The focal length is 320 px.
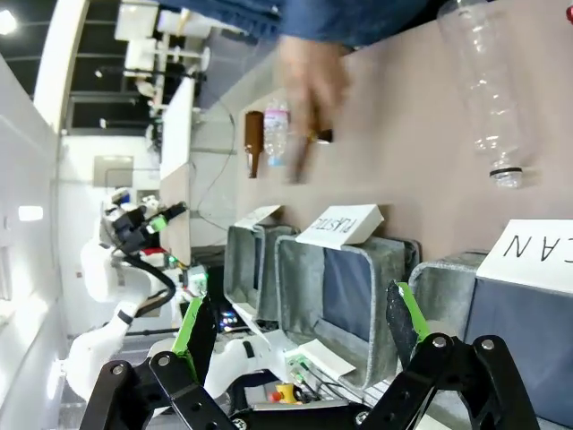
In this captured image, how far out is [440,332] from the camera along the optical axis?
0.340 ft

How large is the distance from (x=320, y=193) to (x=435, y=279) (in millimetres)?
357

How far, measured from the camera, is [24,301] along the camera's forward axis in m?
2.922

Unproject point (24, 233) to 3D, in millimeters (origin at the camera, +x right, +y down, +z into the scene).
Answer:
(-3361, 161, 3228)

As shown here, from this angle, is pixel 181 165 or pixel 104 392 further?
pixel 181 165

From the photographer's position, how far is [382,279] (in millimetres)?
416

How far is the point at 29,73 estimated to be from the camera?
11.140 ft

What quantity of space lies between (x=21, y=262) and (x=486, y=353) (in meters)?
4.468

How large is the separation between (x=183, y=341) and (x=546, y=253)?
0.309 meters

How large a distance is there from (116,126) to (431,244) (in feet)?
18.584

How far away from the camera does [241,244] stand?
96.6cm

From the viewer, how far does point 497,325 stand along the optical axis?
337 mm

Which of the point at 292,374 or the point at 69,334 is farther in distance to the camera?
the point at 69,334

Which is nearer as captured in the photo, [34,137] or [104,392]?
[104,392]

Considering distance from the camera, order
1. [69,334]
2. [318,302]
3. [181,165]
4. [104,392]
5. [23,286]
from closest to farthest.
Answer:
[104,392] → [318,302] → [181,165] → [23,286] → [69,334]

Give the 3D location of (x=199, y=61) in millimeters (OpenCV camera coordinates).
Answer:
(-1272, -2318, 4256)

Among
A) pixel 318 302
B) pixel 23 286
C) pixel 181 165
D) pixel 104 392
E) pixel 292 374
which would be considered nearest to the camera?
pixel 104 392

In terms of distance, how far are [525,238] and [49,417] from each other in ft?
14.539

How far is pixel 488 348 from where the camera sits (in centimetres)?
8.9

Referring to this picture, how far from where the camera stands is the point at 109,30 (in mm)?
4167

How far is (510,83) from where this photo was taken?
0.311m

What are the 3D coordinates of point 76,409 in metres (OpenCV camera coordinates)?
(-2.575, 2.316, 2.920)

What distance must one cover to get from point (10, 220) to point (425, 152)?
417.2 centimetres
